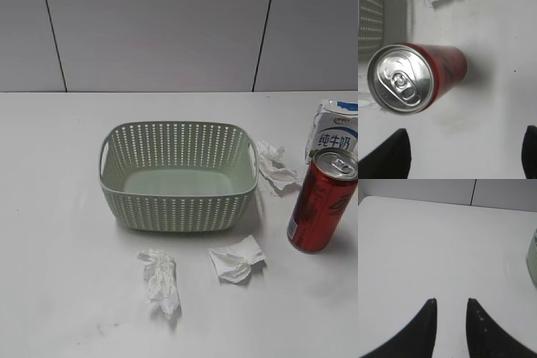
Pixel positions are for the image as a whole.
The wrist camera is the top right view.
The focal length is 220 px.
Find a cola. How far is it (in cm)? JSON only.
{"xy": [412, 76], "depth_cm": 16.8}
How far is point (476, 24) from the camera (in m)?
0.287
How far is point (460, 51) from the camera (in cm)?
29.8
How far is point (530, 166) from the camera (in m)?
0.109
